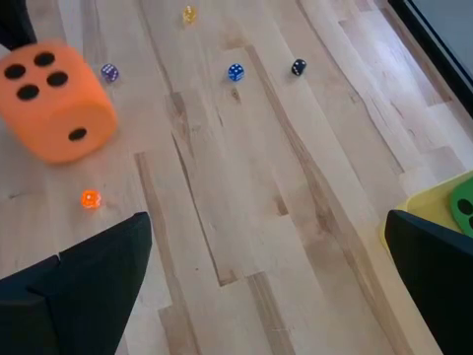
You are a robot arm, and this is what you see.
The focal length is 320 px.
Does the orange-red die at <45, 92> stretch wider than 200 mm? No
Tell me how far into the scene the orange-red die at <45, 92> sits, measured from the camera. 259 mm
